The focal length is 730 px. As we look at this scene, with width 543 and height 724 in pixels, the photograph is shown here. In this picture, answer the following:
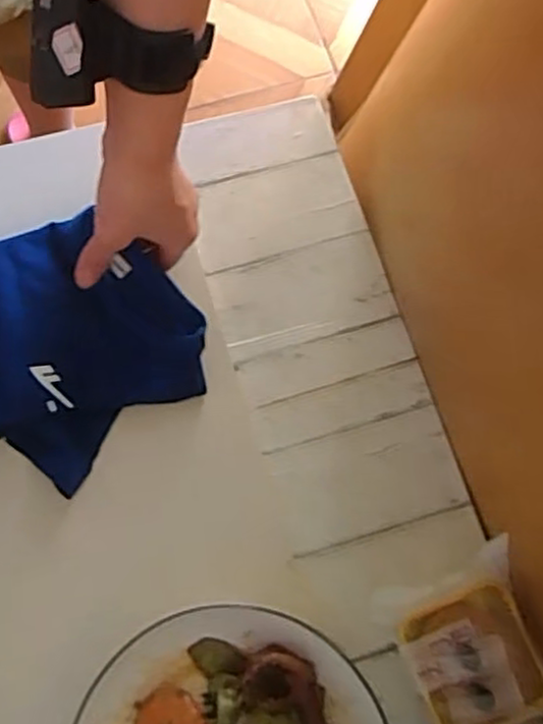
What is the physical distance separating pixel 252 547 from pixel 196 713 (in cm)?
10.9

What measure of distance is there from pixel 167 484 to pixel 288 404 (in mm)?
111

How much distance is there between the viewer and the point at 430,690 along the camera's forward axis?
532 millimetres

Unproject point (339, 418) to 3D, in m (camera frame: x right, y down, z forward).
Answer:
(0.048, 0.040, 0.574)

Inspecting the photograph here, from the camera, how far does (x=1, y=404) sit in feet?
1.62

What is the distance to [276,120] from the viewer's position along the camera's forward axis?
606 mm

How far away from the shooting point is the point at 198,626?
510 millimetres

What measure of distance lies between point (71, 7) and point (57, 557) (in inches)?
13.92

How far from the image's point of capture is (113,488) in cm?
51.3

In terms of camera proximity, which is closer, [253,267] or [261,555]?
[261,555]

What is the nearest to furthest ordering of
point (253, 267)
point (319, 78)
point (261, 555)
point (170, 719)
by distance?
point (170, 719)
point (261, 555)
point (253, 267)
point (319, 78)

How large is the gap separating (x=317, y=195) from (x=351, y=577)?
11.42 inches

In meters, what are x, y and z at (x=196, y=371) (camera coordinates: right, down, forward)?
(-0.057, 0.005, 0.531)

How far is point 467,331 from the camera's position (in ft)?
1.67

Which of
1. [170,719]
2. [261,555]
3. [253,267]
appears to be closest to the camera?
[170,719]

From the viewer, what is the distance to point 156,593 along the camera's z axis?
504 millimetres

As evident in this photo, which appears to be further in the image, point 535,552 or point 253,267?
point 253,267

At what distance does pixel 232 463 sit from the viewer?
0.55 metres

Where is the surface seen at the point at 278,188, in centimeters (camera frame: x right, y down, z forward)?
(0.4, -14.5, 59.8)

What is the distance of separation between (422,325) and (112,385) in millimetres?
236

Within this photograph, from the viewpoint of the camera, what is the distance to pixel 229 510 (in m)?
0.54
